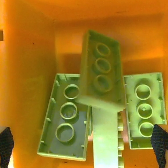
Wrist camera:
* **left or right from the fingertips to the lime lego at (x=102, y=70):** right
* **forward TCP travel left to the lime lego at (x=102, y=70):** 31 mm
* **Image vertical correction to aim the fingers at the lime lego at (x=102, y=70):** up
